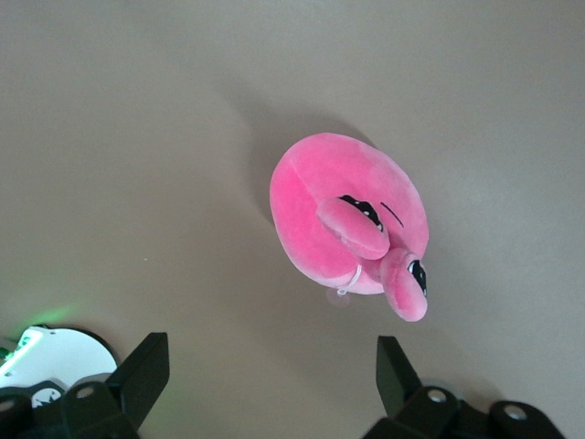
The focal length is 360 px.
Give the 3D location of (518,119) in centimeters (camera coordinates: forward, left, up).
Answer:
(39.7, -25.3, 11.8)

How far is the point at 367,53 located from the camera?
0.385 m

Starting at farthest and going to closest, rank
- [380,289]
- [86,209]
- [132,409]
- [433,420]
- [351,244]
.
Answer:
[86,209] → [380,289] → [351,244] → [132,409] → [433,420]

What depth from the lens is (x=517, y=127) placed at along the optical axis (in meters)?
0.401

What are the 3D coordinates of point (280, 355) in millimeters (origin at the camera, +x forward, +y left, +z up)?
(550, 23, -205)

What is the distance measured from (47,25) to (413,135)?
0.440m

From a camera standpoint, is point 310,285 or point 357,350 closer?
point 310,285

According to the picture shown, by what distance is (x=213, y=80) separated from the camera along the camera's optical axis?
40.9 centimetres

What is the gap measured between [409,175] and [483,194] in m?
0.095

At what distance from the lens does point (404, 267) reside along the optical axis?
28.7 centimetres

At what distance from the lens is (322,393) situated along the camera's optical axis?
1.876ft

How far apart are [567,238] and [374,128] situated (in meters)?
0.284

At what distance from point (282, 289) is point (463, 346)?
0.278m

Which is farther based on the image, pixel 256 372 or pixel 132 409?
pixel 256 372

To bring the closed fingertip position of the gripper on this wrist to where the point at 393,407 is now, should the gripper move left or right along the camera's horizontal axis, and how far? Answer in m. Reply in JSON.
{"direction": "right", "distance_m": 0.045}

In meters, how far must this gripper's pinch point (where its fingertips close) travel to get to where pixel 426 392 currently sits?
0.077

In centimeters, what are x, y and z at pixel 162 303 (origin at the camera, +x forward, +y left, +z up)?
(53.4, 20.0, -12.1)

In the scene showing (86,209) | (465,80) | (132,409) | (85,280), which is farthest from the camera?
(85,280)

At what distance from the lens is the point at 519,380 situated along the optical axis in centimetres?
52.9

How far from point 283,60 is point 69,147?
29.9 cm

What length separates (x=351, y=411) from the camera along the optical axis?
0.579m

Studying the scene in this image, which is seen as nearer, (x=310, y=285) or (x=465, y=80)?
(x=465, y=80)

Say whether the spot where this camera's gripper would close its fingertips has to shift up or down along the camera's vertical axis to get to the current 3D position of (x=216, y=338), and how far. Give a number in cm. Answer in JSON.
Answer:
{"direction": "down", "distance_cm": 11.7}

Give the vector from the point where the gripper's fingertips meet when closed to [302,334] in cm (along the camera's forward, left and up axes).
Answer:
(36.8, -2.1, -10.4)

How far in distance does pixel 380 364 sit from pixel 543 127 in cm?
39.4

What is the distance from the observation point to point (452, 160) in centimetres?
42.0

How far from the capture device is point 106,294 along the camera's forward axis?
0.537 metres
